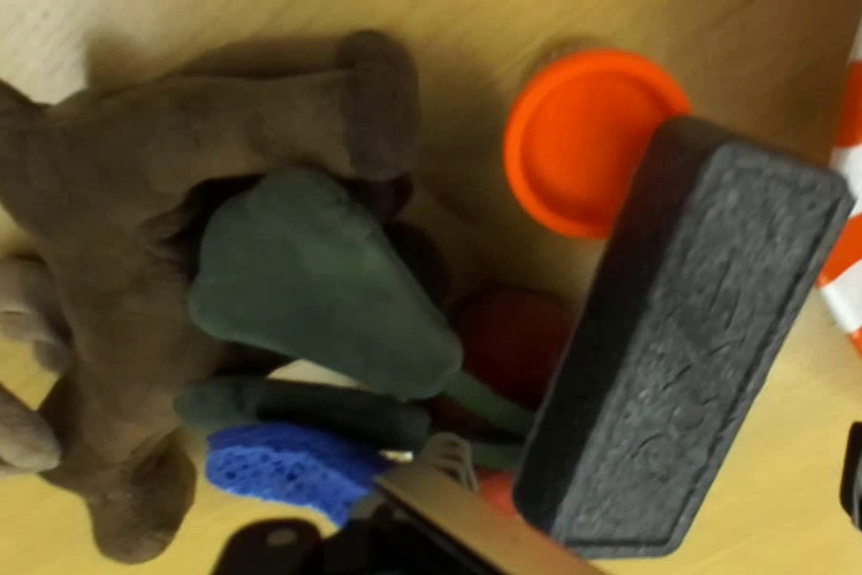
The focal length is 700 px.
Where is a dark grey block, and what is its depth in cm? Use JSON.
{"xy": [734, 212], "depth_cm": 16.3}
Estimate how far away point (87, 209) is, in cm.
18.8
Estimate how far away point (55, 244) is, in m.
0.198
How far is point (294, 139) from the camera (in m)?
0.179
